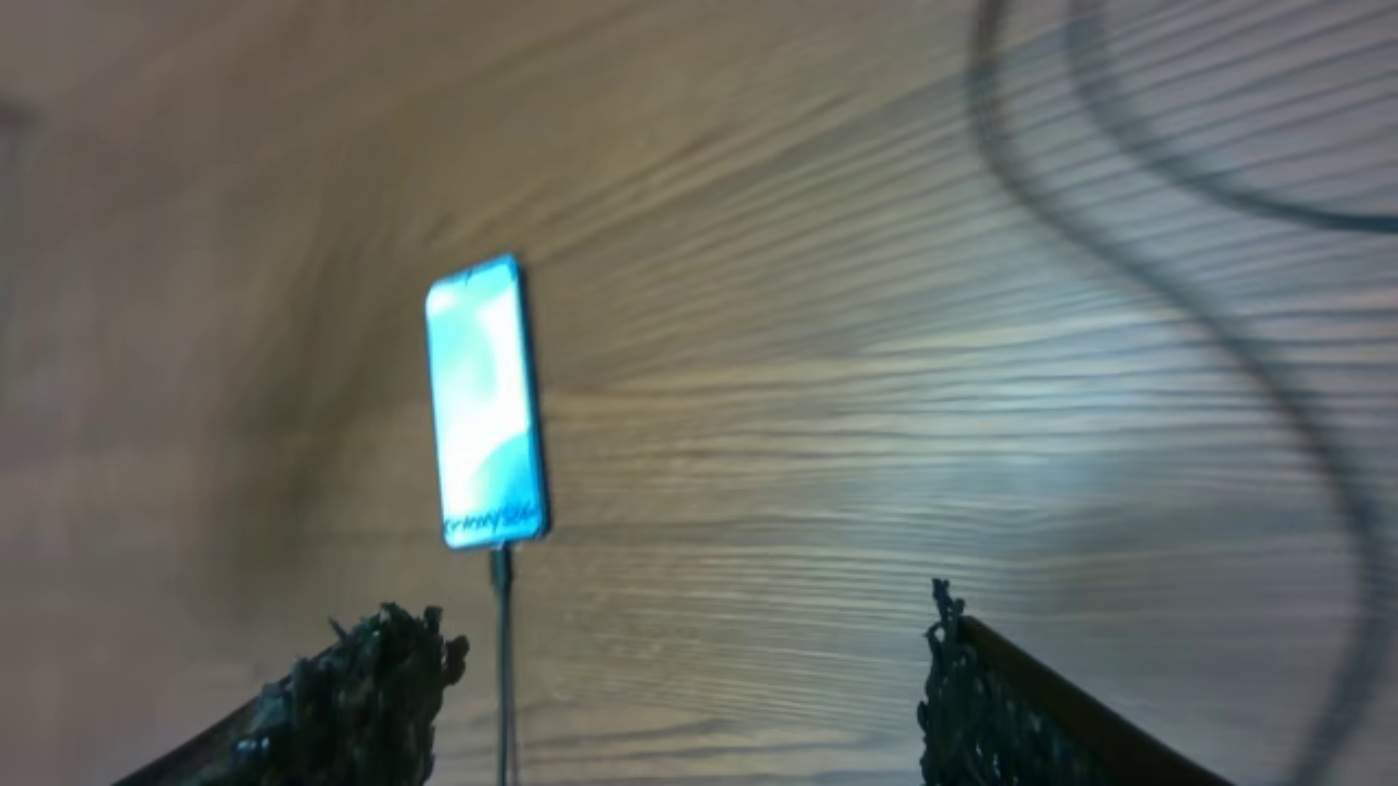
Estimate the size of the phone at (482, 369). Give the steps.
Physical size ≈ 16.0 cm
Opposite edges: (474, 267), (497, 543)
Apparent size = √((497 − 474)² + (543 − 267)²) = 277 px
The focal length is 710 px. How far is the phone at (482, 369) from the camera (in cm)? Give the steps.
Distance = focal length × physical size / apparent size = 710 × 16.0 / 277 = 41.0 cm
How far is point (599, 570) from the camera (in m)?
0.37
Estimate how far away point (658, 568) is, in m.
0.35
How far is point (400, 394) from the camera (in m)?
0.45
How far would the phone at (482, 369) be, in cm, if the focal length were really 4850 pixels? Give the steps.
Distance = focal length × physical size / apparent size = 4850 × 16.0 / 277 = 280.1 cm
